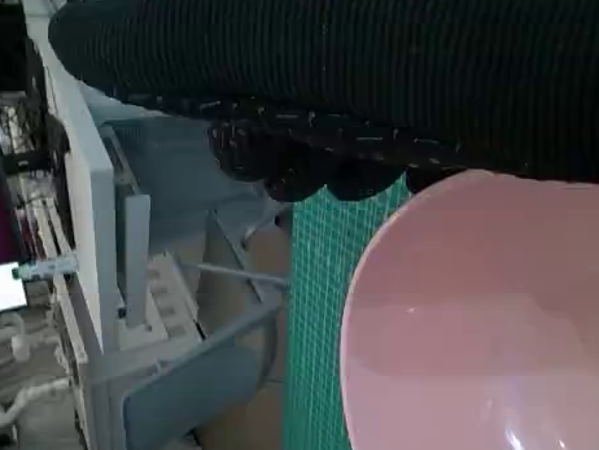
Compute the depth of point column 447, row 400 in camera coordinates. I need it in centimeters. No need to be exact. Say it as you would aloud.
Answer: twenty-five centimetres
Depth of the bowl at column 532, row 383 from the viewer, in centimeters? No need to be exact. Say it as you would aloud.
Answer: twenty-five centimetres
